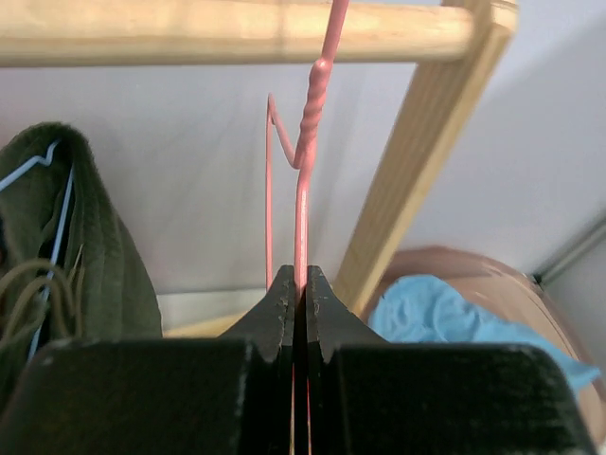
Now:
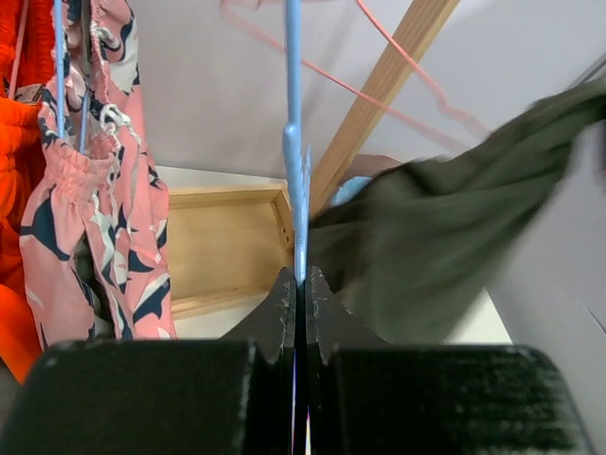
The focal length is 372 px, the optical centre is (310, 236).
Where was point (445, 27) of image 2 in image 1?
[483, 96]
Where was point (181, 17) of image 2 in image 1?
[136, 157]
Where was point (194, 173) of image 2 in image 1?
[205, 299]
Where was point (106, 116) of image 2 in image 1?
out of view
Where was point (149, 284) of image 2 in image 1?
out of view
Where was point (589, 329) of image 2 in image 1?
out of view
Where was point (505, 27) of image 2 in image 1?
[576, 77]
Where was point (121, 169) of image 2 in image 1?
hidden
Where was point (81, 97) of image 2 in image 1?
out of view
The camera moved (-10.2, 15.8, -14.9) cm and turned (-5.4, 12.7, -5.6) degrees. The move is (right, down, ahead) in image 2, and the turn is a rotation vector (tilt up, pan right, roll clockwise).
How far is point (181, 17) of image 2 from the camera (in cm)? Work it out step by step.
In image 1: (136, 157)
Lens distortion: too large to triangulate
Estimated depth ~ 52.5 cm
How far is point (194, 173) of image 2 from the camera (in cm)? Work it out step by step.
In image 1: (205, 299)
Lens distortion: small
Without the rotation = (205, 299) rotated by (5.4, -12.7, 5.6) degrees = (106, 252)
Parallax in x = 106 - 194 = -88 px
Pixels from centre = 106 - 310 = -204 px
Depth = (focal length * move right - pixels from centre * move ahead) / parallax = (372 * (-10.2) - (-204) * (-14.9)) / (-88) = (-3794.4 - 3039.6) / (-88) = -6834 / (-88) = 77.7 cm
